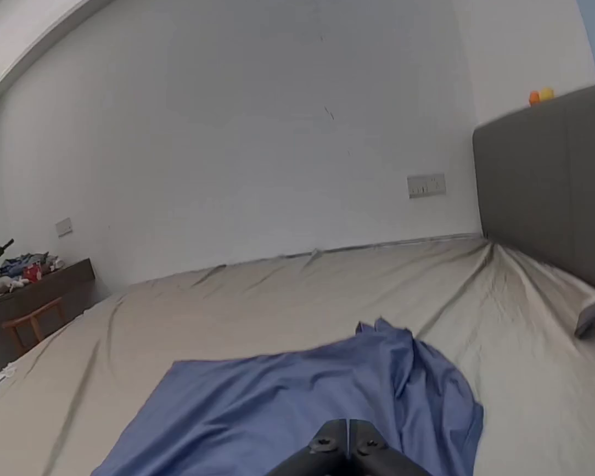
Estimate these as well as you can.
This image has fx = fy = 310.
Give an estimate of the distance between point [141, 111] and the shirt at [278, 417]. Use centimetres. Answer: Roughly 171.1 cm in a straight line.
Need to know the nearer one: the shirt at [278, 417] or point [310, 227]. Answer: I'd say the shirt at [278, 417].
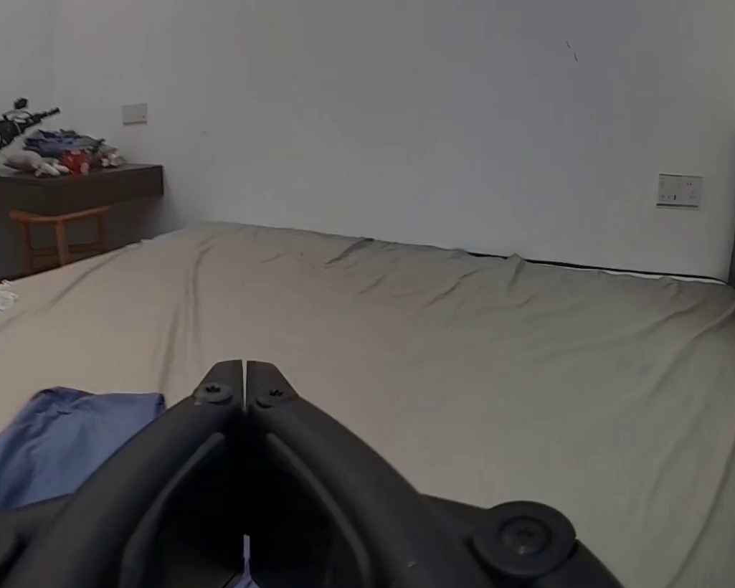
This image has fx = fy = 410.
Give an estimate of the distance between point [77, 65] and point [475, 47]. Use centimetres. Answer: Roughly 198.4 cm in a straight line.
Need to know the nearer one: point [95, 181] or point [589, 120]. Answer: I'd say point [589, 120].
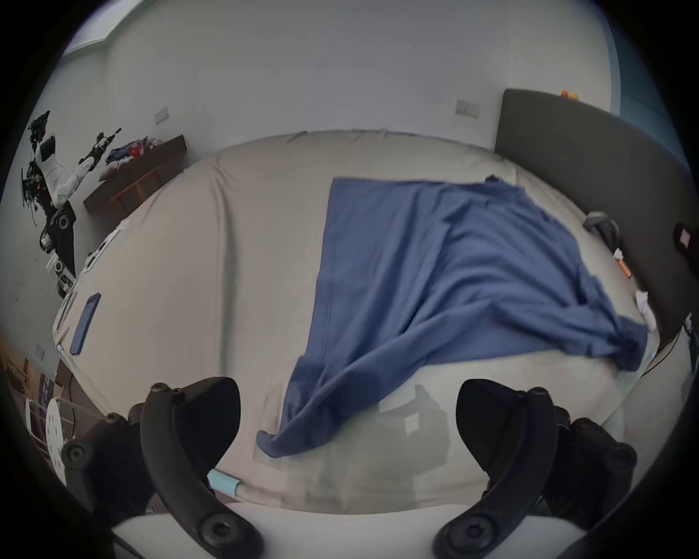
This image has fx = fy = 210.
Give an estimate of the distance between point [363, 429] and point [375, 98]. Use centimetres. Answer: Roughly 144.4 cm in a straight line.
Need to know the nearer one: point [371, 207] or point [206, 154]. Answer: I'd say point [371, 207].
